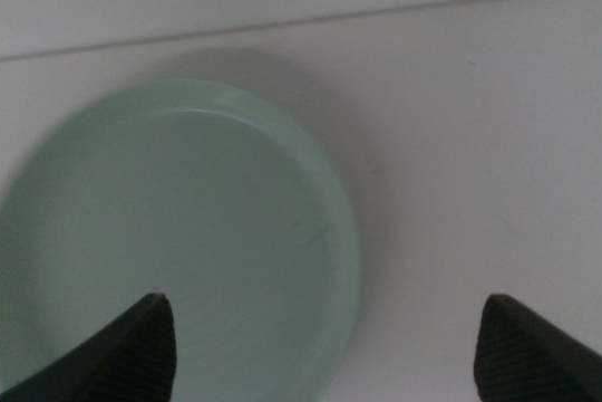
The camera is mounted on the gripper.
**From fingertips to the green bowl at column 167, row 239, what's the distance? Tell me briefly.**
roughly 160mm

